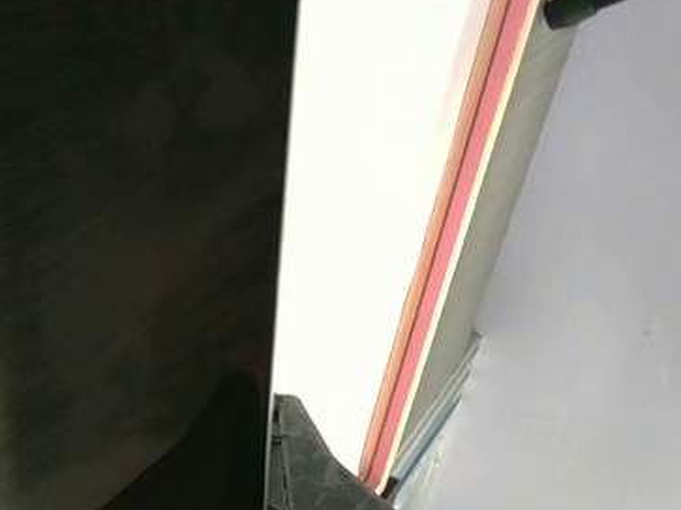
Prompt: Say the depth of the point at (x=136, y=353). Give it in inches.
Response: about 7.4 inches

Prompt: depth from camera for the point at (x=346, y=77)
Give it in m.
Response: about 0.242 metres

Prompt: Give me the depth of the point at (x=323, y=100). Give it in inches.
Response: about 9.2 inches

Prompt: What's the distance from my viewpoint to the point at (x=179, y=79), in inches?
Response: about 6.5 inches

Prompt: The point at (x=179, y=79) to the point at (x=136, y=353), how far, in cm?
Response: about 6.6 centimetres

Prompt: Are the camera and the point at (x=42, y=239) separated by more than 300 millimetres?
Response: no

